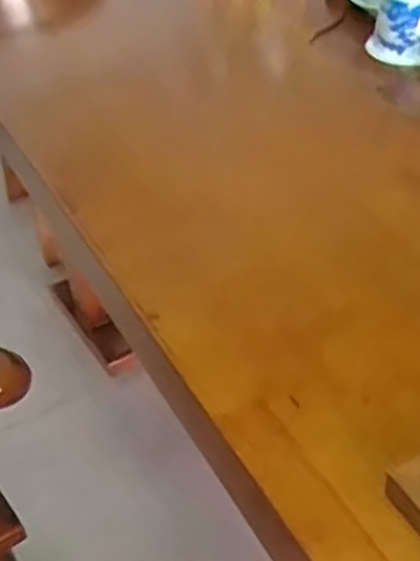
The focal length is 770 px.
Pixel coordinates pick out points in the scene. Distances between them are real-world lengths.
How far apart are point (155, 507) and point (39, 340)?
0.580 m

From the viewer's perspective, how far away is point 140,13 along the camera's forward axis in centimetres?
144.7

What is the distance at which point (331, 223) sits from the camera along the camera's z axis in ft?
2.005

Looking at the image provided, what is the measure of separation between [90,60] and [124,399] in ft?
2.205

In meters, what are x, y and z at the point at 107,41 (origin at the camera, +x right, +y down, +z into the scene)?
(-0.186, -0.432, 1.441)

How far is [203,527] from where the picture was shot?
3.968 ft

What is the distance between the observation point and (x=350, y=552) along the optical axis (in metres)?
0.388

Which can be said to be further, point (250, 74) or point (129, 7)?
point (129, 7)

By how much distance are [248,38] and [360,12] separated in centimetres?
26.4

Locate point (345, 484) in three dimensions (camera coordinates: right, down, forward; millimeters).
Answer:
(77, 115, 423)

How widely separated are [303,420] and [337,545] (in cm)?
8.7

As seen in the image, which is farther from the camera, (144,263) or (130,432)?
(130,432)

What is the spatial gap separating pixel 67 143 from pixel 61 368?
462 millimetres

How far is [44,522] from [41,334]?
491mm

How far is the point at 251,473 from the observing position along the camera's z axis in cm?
43.9

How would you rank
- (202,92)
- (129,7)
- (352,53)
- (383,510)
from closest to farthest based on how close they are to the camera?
(383,510)
(352,53)
(202,92)
(129,7)

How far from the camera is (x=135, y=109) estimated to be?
1.569m

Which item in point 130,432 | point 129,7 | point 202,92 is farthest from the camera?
point 130,432

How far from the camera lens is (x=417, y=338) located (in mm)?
506

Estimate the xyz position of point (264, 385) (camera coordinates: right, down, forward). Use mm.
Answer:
(34, 66, 480)

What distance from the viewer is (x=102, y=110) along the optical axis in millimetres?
1530

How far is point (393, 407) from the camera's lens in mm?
468
